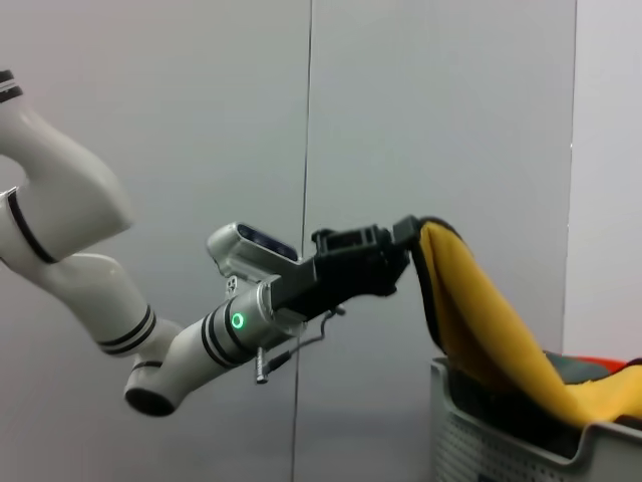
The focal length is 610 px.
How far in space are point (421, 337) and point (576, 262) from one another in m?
0.25

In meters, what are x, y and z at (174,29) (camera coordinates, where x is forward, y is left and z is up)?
(0.768, 0.193, 0.267)

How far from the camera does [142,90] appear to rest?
760 mm

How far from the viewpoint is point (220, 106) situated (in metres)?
0.78

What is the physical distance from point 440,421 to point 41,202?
419 mm

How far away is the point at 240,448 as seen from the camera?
782mm

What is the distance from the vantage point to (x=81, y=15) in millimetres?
743

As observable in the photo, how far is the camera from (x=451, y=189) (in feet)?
2.80

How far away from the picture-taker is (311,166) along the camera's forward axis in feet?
2.65

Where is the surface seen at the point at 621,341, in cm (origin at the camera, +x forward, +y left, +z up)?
(78.2, -37.5, -12.7)

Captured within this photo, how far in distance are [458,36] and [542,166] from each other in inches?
8.66

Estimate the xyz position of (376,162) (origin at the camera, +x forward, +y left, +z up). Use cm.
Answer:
(82.8, -6.7, 11.0)

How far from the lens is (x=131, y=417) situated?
0.75 m

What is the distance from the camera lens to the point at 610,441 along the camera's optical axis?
40.5 cm

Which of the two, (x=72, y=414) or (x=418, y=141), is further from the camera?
(x=418, y=141)

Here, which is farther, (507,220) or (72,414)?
(507,220)

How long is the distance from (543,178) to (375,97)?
0.27 m

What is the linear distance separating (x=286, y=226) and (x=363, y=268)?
33.5 cm

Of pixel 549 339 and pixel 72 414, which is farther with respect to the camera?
pixel 549 339

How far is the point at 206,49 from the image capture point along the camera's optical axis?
2.549 ft

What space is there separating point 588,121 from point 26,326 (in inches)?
30.95
